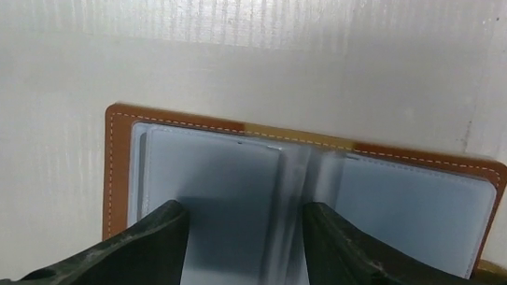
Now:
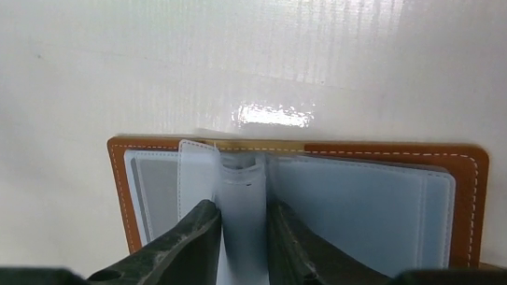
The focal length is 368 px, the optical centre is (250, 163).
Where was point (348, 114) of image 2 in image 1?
[319, 76]
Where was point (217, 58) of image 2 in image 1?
[183, 30]
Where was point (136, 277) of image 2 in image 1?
on the gripper
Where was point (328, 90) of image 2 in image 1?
[299, 55]
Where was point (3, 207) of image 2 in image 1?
out of view
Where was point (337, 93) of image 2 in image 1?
[308, 58]
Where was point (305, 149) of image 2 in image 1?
moved
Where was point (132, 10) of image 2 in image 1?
out of view
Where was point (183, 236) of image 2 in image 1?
on the gripper
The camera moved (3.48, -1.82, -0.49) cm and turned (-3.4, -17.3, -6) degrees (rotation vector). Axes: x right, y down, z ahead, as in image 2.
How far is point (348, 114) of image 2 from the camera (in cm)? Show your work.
Same point in image 1: (319, 76)
Lens distortion: small
Without the rotation = (319, 76) rotated by (3.4, 17.3, 6) degrees = (459, 56)
Shift in x = 459 − 348 = 111 px
Pixels from centre = 459 − 250 = 209 px
Depth = (focal length × move right − pixels from centre × move ahead) ÷ shift = (368 × 3.48 − 209 × (-0.49)) ÷ 111 = (1280.64 − (-102.41)) ÷ 111 = 1383.05 ÷ 111 = 12.5 cm
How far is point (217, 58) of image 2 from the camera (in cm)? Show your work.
Same point in image 1: (183, 30)
Lens distortion: small
Without the rotation = (183, 30) rotated by (3.4, 17.3, 6) degrees = (310, 5)
Shift in x = 310 − 217 = 93 px
Pixels from centre = 310 − 250 = 60 px
Depth = (focal length × move right − pixels from centre × move ahead) ÷ shift = (368 × 3.48 − 60 × (-0.49)) ÷ 93 = (1280.64 − (-29.4)) ÷ 93 = 1310.04 ÷ 93 = 14.1 cm
